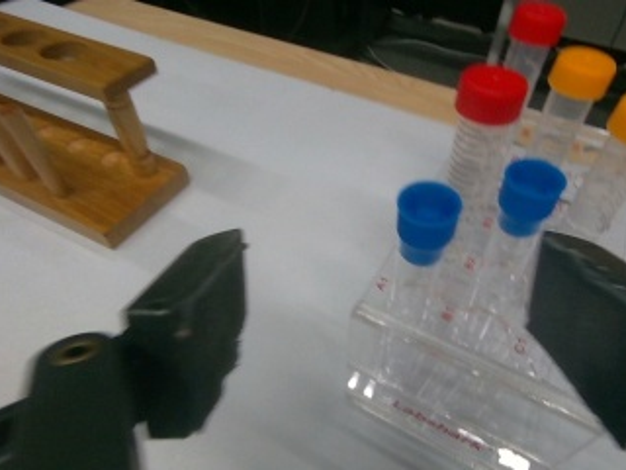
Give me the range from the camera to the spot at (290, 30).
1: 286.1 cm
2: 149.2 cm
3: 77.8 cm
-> 2
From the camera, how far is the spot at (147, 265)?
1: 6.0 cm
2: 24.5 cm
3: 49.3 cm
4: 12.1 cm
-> 2
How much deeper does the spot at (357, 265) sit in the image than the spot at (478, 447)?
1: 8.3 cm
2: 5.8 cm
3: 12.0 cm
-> 1
